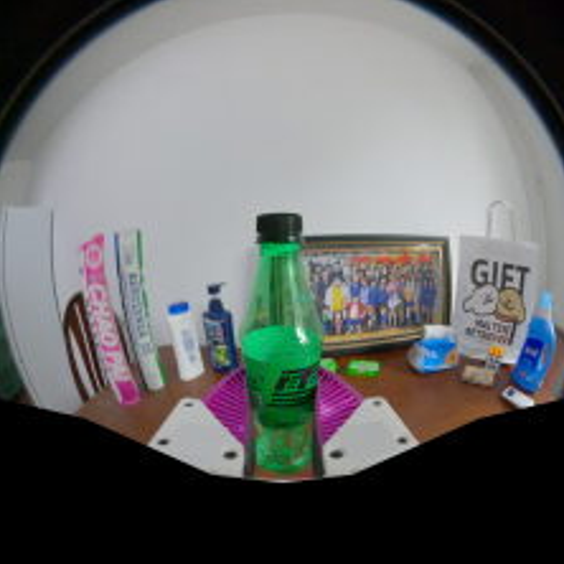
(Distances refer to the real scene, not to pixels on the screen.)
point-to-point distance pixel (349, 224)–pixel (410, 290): 29 centimetres
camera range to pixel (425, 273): 61 centimetres
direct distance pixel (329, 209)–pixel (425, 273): 38 centimetres
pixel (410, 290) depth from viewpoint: 62 centimetres
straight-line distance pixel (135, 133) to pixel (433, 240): 122 centimetres
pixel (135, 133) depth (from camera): 61 centimetres
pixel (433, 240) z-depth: 59 centimetres
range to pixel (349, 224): 66 centimetres
